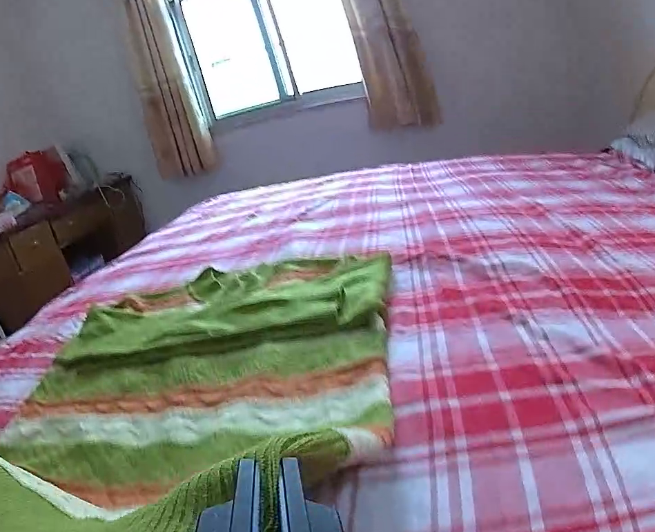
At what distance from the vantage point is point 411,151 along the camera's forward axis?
7.136ft

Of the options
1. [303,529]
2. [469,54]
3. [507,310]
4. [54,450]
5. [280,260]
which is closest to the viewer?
[303,529]

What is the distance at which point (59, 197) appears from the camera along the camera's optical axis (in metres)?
2.12

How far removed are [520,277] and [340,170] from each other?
1917mm

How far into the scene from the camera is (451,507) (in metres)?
0.20

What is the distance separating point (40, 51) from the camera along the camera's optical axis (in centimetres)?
217.9

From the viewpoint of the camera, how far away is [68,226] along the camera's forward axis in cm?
185.1

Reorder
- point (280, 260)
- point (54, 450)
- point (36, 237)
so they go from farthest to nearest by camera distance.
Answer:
point (36, 237) → point (280, 260) → point (54, 450)

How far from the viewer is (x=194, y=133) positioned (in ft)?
7.29

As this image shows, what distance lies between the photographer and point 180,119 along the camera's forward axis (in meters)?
2.20

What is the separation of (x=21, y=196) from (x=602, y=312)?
8.432ft

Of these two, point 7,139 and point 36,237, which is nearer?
point 36,237

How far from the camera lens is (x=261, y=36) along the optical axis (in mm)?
2159

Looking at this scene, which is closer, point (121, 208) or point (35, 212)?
point (35, 212)

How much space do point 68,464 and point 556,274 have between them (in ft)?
1.74

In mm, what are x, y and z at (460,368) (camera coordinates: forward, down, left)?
(317, 76, -107)

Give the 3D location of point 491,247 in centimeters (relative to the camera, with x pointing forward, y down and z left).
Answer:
(54.2, -3.3, -22.1)

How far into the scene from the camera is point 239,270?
649mm

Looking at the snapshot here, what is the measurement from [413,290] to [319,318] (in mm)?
122

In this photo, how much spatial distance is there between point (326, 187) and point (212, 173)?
1.37 meters

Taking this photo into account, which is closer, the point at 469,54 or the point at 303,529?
the point at 303,529

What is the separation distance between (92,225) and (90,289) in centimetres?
152.6

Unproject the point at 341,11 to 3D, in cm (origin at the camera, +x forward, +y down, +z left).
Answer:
(206.2, -144.3, -13.5)
